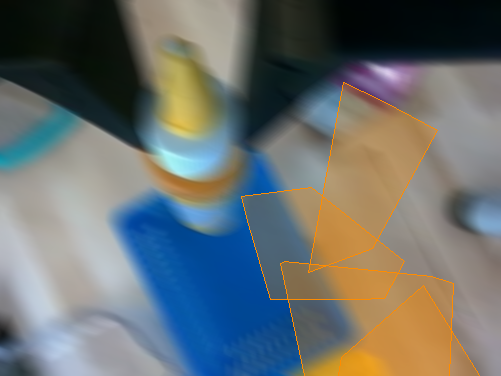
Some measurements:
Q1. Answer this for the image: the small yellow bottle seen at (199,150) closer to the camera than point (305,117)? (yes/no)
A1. Yes

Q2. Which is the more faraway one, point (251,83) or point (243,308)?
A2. point (243,308)

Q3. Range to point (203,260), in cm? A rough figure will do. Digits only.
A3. 29

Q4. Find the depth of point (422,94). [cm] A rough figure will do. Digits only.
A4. 29

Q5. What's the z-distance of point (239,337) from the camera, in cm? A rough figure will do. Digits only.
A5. 29

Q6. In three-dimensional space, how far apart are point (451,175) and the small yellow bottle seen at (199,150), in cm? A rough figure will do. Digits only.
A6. 27

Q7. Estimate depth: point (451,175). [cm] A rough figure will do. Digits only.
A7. 29

